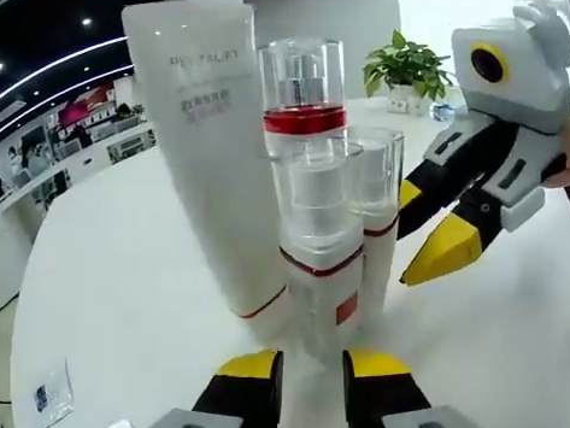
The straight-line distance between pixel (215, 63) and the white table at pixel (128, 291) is 218 millimetres.
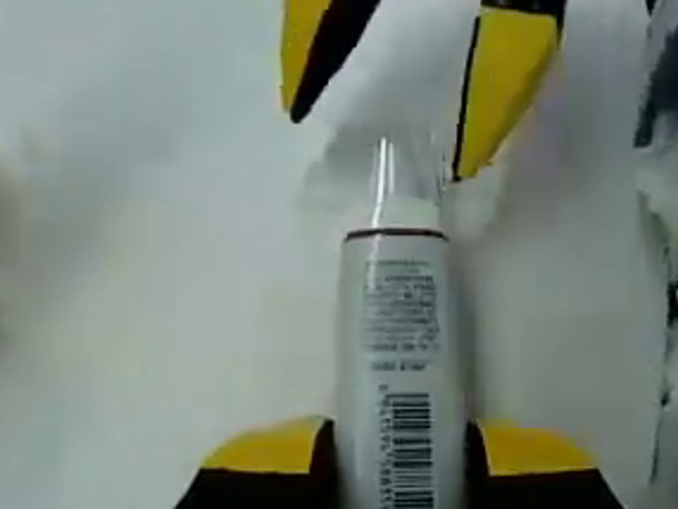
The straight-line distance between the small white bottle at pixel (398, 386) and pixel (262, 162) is 101 millimetres.
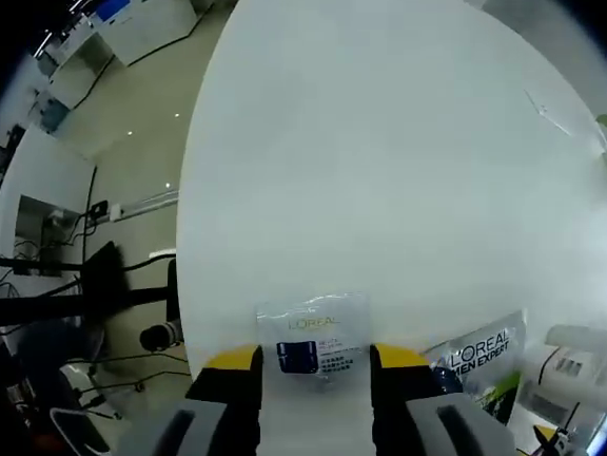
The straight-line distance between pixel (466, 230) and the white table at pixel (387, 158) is 74 millimetres.
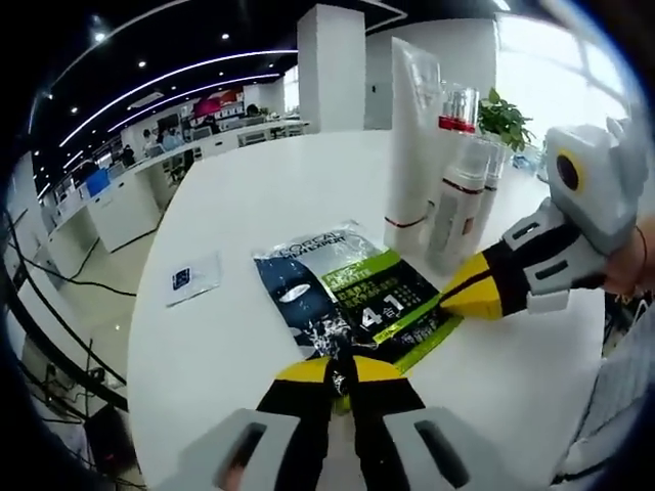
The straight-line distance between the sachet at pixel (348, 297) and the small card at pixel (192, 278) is 154 millimetres.
